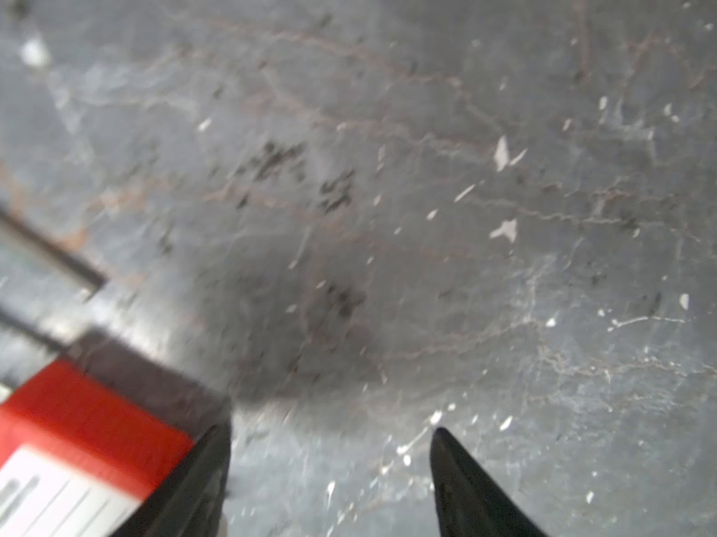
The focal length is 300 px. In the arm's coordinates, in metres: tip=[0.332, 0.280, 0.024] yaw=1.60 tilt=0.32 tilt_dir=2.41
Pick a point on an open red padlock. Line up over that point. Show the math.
Open red padlock: pixel (58, 432)
Spot straight below the gripper: (318, 411)
Offset right in the image ≈ -0.065 m
Offset up in the image ≈ 0.020 m (as if seen from straight overhead; perspective puts the point's pixel below the landing spot)
Image right, in the arm's axes = (cos(yaw), sin(yaw)) = (cos(1.60), sin(1.60)) = (-0.029, 1.000)
Image up, in the arm's axes = (-sin(yaw), cos(yaw)) = (-1.000, -0.029)
Move = offset right · image right + offset up · image up = -0.065 · (-0.029, 1.000) + 0.020 · (-1.000, -0.029) = (-0.018, -0.066) m
New position = tip + move = (0.332, 0.280) + (-0.018, -0.066) = (0.314, 0.214) m
Distance to move = √((-0.018)² + (-0.066)²) = 0.068 m
Lined up to begin with (within 0.02 m)? 0.068 ≥ 0.02, so no
